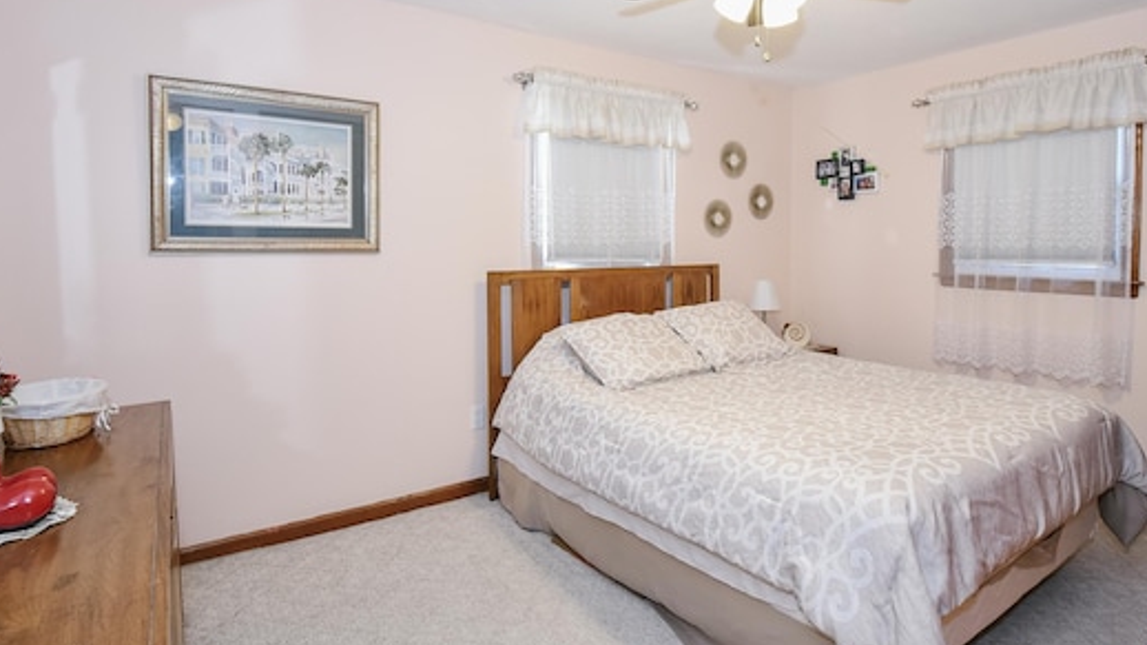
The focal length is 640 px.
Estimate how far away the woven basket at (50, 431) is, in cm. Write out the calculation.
Edges: (3, 434), (94, 429)
Real size: about 24.8 cm
Apparent size = sqrt((94 - 3)^2 + (434 - 429)^2) = 91 px
Distance from the camera = focal length * real size / apparent size = 640 * 24.8 / 91 = 174.4 cm
